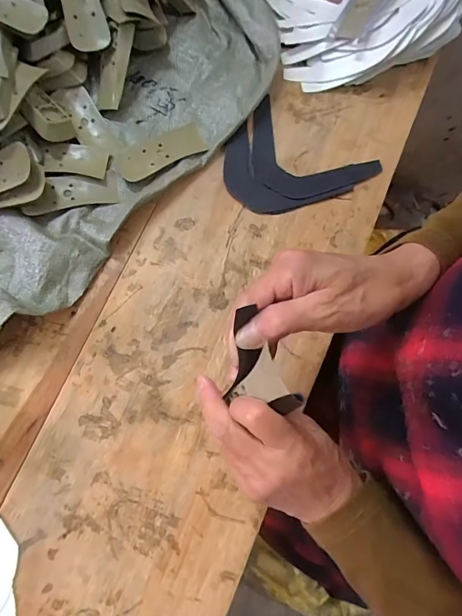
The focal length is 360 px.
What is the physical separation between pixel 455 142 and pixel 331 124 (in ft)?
2.444

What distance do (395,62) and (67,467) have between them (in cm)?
58.2

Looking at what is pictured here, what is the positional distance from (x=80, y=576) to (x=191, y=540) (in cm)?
10.8

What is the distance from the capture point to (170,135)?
0.428 meters

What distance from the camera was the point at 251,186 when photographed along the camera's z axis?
16.74 inches

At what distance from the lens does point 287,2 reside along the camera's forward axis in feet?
1.566

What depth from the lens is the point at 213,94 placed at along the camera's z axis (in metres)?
0.448

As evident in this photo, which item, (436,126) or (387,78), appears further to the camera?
(436,126)

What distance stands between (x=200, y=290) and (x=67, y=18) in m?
0.342

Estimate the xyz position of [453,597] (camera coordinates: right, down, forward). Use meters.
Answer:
(0.138, 0.182, 0.235)

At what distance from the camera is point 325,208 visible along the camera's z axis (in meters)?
0.427

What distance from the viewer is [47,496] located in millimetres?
336

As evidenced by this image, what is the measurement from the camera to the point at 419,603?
24.1 centimetres

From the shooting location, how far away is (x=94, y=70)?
43.5 cm

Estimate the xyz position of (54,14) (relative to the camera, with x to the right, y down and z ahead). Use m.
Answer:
(-0.202, -0.333, 0.401)

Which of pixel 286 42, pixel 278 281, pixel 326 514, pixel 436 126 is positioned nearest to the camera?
pixel 278 281

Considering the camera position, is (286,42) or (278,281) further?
(286,42)

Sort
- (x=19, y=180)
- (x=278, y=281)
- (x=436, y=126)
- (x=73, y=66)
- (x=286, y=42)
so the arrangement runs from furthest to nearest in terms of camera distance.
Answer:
(x=436, y=126)
(x=286, y=42)
(x=73, y=66)
(x=19, y=180)
(x=278, y=281)

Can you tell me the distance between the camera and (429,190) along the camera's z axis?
1.170 meters

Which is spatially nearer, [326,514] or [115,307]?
[326,514]

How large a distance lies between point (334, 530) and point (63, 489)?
0.251 metres

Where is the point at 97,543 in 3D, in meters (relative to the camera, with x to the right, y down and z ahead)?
(-0.127, 0.224, 0.328)

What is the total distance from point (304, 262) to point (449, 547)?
176mm
